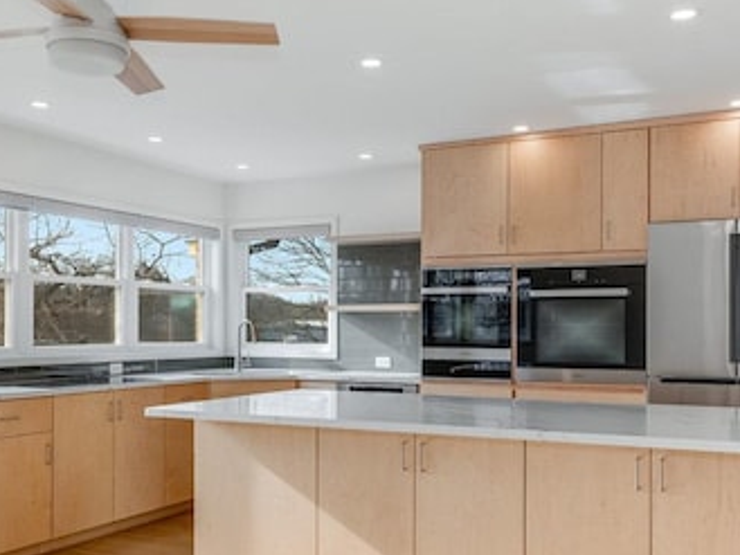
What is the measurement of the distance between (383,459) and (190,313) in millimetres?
3809

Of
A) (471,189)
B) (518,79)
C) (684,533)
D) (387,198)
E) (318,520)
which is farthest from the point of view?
(387,198)

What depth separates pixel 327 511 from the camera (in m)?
3.28

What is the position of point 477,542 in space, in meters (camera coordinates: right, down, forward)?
(0.39, 0.96, 3.02)

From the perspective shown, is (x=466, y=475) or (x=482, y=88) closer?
(x=466, y=475)

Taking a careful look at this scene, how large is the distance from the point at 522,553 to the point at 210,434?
4.55ft

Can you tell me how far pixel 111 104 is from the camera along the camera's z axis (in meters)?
4.43

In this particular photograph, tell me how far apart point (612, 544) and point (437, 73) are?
2217 mm

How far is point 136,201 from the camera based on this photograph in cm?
597

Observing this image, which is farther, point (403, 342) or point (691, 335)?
point (403, 342)

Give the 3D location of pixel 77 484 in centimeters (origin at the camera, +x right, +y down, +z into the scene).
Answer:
(-163, 115, 459)

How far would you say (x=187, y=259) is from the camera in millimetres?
6660

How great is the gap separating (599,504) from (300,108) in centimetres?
268

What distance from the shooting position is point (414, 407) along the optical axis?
3479 mm

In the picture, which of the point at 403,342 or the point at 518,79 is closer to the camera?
the point at 518,79

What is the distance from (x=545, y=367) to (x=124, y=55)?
3169mm

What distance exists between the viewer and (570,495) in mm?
2894

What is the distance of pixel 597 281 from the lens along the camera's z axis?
4.88m

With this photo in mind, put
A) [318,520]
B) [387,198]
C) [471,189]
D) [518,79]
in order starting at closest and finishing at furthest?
1. [318,520]
2. [518,79]
3. [471,189]
4. [387,198]

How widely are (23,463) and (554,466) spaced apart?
281 centimetres

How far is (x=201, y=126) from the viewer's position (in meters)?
4.95

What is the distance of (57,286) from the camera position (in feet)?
17.7

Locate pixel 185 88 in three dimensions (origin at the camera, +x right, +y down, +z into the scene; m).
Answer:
(-0.91, -0.93, 4.15)
